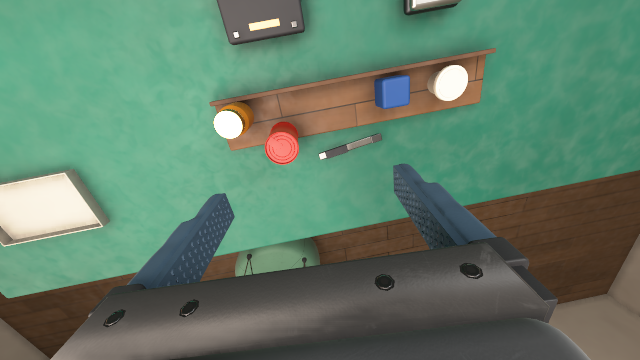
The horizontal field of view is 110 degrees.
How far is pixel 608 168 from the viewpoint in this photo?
23.88 inches

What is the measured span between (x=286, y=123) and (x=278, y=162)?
9.5 centimetres

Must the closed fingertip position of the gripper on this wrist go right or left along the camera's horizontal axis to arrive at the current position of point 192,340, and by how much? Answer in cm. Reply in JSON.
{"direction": "left", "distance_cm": 2.2}

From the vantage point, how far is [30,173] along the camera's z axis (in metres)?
0.463

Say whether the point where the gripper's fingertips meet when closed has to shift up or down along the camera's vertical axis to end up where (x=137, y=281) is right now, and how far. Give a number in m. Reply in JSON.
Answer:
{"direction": "down", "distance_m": 0.032}

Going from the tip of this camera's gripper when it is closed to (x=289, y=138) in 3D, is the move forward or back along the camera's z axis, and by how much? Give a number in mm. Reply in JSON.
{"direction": "forward", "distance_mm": 230}

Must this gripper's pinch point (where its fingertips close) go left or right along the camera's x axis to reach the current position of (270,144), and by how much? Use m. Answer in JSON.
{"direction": "left", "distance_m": 0.077}

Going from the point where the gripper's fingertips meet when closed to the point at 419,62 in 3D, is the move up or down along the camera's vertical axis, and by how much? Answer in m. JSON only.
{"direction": "up", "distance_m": 0.225}

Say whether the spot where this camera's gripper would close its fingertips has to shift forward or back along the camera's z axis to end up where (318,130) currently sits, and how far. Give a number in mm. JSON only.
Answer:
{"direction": "forward", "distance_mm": 322}

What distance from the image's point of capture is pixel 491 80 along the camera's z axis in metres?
0.479

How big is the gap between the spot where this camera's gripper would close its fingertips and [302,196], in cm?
39.9

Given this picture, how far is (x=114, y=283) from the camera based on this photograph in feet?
5.016

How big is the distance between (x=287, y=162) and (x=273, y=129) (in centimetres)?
7.1

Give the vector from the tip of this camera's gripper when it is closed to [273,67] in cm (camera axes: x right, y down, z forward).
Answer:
(-8.1, -22.0, 27.6)

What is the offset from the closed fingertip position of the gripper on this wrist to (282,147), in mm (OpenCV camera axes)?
(-57, -64, 236)

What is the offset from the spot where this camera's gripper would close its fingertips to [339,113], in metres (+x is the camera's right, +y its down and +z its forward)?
(0.046, -0.144, 0.312)

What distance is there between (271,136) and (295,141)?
41 mm

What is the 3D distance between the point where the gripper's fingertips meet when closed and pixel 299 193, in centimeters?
39.5

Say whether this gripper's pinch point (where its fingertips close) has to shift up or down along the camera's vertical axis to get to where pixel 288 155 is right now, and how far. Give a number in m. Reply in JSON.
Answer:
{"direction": "up", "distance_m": 0.051}

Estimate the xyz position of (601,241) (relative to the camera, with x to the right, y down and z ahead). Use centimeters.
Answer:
(228.6, 50.0, 184.7)
